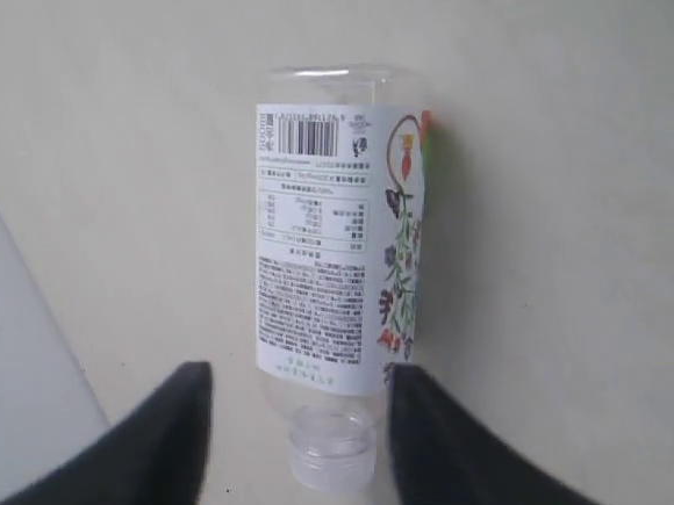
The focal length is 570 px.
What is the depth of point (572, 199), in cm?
22.2
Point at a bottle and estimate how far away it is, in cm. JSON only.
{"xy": [336, 257], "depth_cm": 21.1}
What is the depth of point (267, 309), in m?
0.234
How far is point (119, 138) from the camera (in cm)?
34.4
